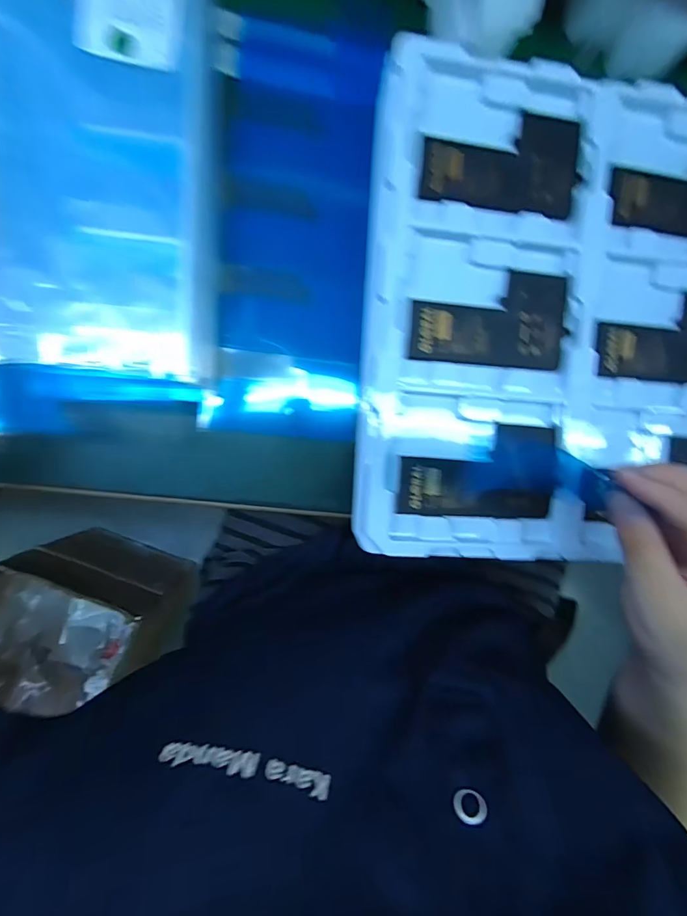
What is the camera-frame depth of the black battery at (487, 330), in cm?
28.2
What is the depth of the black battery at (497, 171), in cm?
27.7
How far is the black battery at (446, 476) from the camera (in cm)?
28.7
